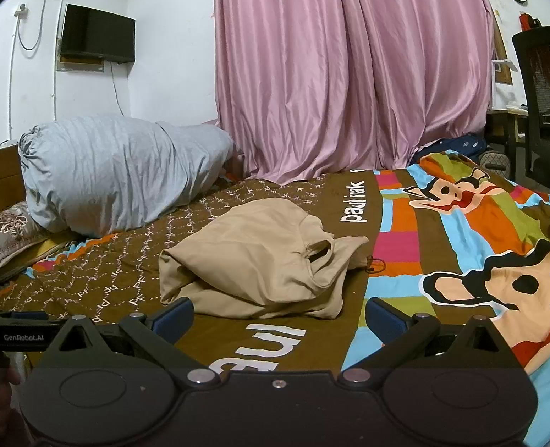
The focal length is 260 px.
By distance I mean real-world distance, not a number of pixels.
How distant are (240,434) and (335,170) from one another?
1290 millimetres

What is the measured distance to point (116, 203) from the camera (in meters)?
0.811

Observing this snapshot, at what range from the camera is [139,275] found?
1.571ft

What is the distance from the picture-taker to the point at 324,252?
0.352 m

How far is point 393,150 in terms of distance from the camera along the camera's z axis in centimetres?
128.4

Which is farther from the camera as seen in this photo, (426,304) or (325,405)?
(426,304)

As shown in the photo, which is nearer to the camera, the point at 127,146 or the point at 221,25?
the point at 127,146

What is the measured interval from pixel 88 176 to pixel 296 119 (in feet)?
3.010

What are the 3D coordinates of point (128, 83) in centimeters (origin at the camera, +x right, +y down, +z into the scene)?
(-115.2, -111.5, 165.1)

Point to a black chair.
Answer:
[539, 97]

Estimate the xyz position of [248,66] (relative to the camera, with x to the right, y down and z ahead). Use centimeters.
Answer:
(-14.9, -87.1, 128.0)

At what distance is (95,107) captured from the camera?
54.37 inches

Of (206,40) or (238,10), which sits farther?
(206,40)

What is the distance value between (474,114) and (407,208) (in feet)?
3.362

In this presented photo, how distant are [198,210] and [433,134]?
124.1 centimetres

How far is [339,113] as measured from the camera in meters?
1.196

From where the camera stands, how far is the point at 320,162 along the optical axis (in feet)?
3.857

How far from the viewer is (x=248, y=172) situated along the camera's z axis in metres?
1.576
